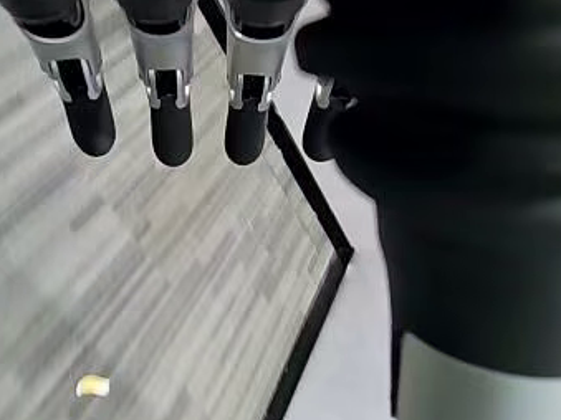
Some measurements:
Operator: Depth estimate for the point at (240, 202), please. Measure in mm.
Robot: 1093 mm
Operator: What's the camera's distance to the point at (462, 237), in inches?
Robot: 2.2 in
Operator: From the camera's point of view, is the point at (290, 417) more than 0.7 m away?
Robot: yes
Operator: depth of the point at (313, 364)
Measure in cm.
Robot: 111.2 cm
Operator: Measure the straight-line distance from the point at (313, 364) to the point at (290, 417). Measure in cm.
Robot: 13.8 cm
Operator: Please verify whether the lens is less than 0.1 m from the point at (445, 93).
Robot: yes
